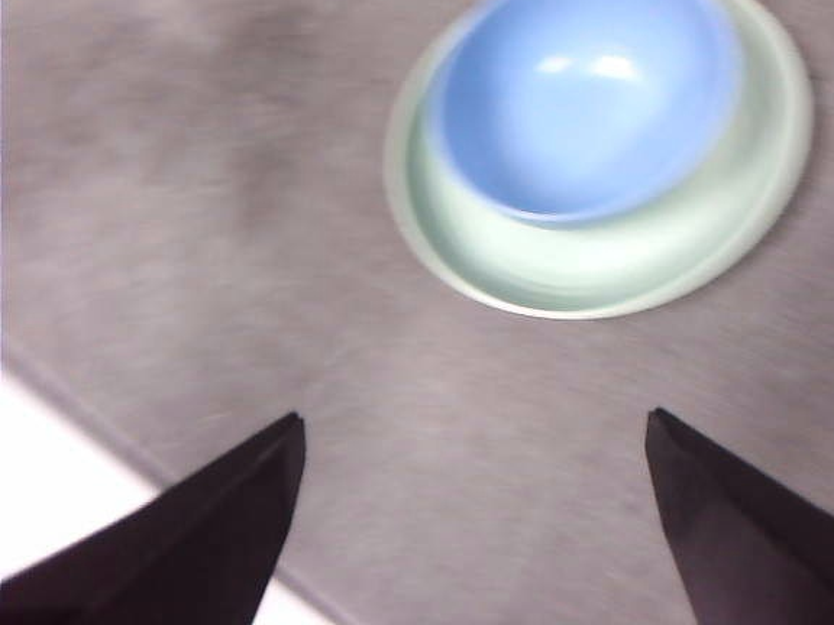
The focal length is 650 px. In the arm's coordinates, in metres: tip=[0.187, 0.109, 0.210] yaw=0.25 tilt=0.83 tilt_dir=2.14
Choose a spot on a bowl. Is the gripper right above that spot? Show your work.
Bowl: at (588, 83)
Going straight down, the gripper lands at: (612, 504)
Gap right in the picture ≈ 0.005 m, ignoring height (the point only appears left of the landing spot because of the viewpoint)
Gap up in the picture ≈ 0.222 m
Picture right, in the arm's axes = (cos(yaw), sin(yaw)) = (cos(0.25), sin(0.25)) = (0.969, 0.247)
Picture up, in the arm's axes = (-sin(yaw), cos(yaw)) = (-0.247, 0.969)
Move = gap right × picture right + gap up × picture up = 0.005 × (0.969, 0.247) + 0.222 × (-0.247, 0.969) = (-0.050, 0.216) m
New position = tip + move = (0.187, 0.109) + (-0.050, 0.216) = (0.137, 0.325) m
Length of the move = √((-0.050)² + 0.216²) = 0.222 m
Lined up (within 0.02 m)? 0.222 ≥ 0.02, so no
